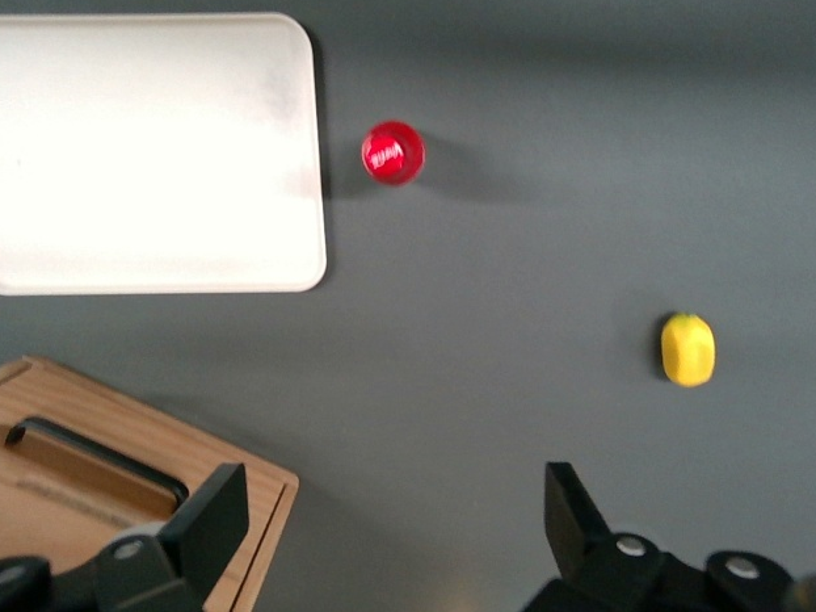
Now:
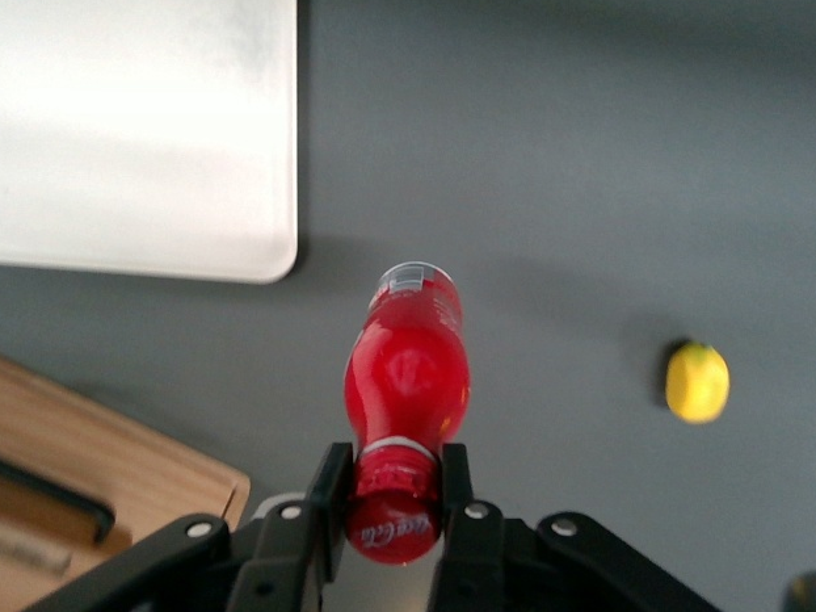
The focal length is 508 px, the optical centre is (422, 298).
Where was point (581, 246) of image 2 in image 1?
[565, 237]
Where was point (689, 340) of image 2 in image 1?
[675, 311]
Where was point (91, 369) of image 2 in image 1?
[161, 383]
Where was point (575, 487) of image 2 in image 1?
[595, 466]
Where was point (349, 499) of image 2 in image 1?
on the gripper
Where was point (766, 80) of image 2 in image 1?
[699, 83]
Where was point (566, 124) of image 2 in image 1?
[536, 136]
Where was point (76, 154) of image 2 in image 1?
[150, 201]
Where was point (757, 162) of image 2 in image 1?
[706, 150]
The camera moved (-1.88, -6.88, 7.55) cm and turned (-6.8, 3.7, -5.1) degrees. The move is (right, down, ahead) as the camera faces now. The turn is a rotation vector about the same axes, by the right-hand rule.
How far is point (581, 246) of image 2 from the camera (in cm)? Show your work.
Same point in image 1: (565, 237)
Lens distortion: small
Corrected for the turn = (565, 237) rotated by (6.8, -3.7, 5.1) degrees = (540, 188)
Shift in y = 188 - 246 = -58 px
Pixels from centre = 188 - 298 = -110 px
Depth = (focal length × move down - pixels from centre × move ahead) / shift = (508 × (-6.88) - (-110) × 7.55) / (-58) = (-3495.04 - (-830.5)) / (-58) = -2664.54 / (-58) = 45.9 cm
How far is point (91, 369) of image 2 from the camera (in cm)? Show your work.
Same point in image 1: (161, 383)
Lens distortion: small
Corrected for the turn = (161, 383) rotated by (6.8, -3.7, 5.1) degrees = (117, 298)
Shift in y = 298 - 369 = -71 px
Pixels from centre = 298 - 298 = 0 px
Depth = (focal length × move down - pixels from centre × move ahead) / shift = (508 × (-6.88) - 0 × 7.55) / (-71) = (-3495.04 - 0) / (-71) = -3495.04 / (-71) = 49.2 cm
